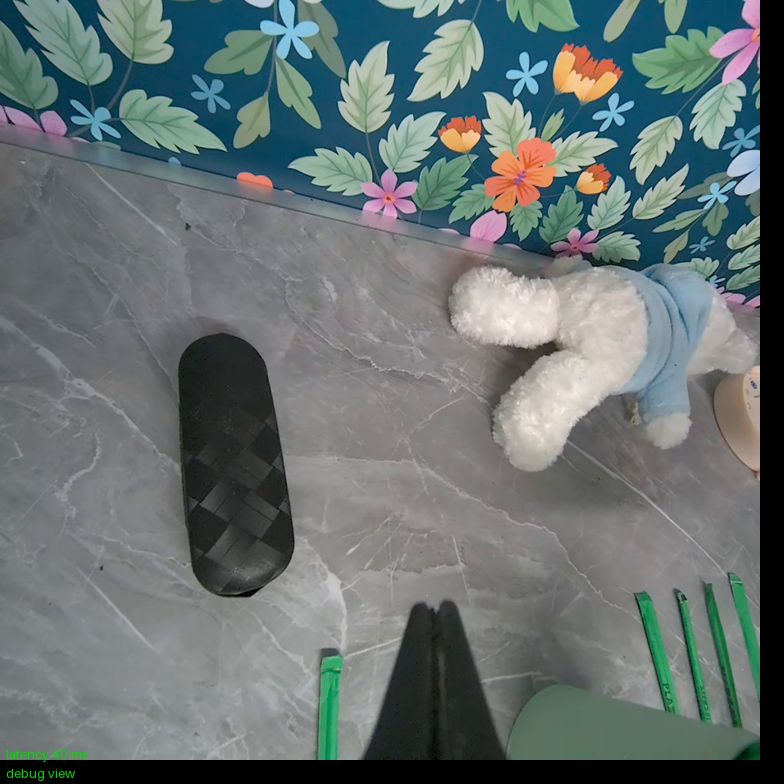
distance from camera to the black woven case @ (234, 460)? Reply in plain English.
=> Close to 27 centimeters.
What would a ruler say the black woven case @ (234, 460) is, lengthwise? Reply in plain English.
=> 17 centimeters or so.
